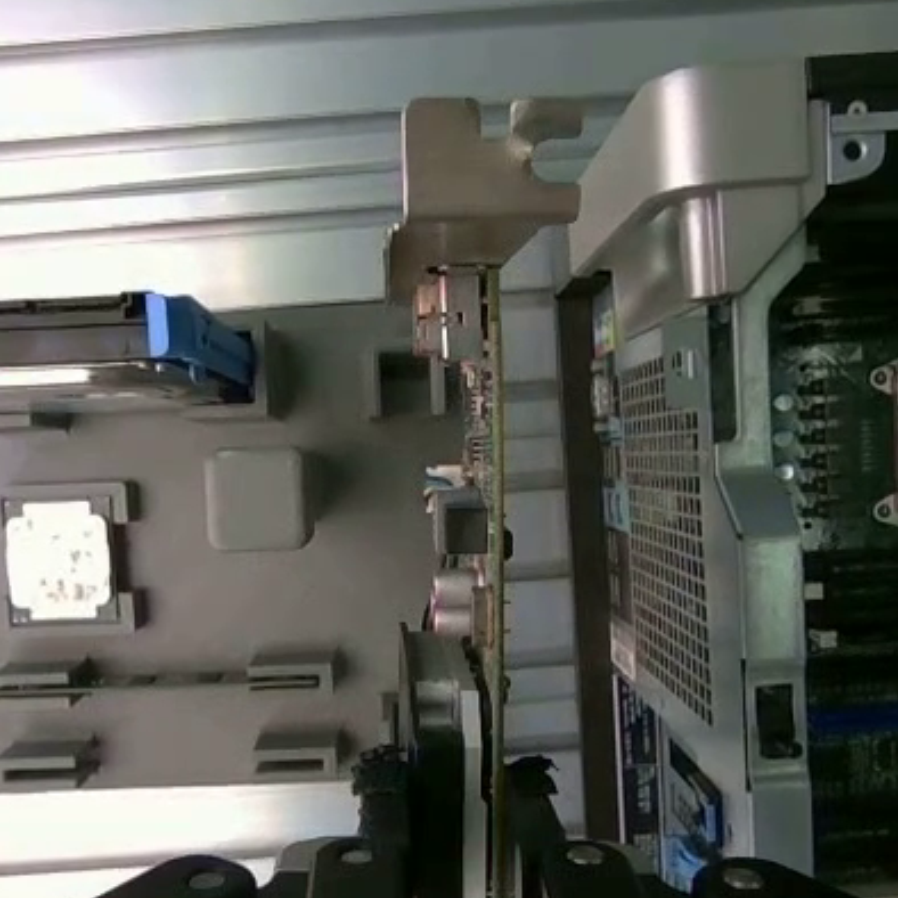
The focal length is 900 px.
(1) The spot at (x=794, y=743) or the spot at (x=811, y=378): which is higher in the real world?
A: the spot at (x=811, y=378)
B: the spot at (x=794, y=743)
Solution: B
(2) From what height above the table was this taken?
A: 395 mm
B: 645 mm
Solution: A
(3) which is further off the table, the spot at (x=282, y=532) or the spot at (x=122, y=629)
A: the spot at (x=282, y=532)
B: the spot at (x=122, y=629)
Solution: A
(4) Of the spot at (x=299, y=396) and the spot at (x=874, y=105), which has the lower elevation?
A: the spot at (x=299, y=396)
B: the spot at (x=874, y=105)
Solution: A
